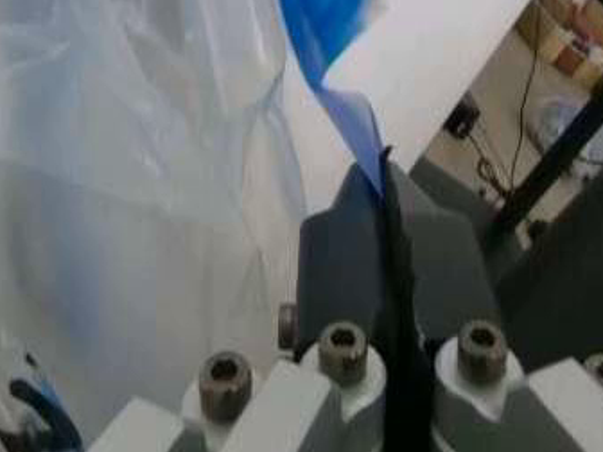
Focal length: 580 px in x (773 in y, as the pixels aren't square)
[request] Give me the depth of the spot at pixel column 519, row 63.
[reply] 2.899 m
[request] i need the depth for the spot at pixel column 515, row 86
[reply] 2.631 m
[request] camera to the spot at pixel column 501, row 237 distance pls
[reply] 1.485 m
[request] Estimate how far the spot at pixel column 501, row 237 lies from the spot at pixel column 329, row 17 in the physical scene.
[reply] 1.434 m
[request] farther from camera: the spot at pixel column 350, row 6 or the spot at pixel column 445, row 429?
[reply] The spot at pixel column 350, row 6
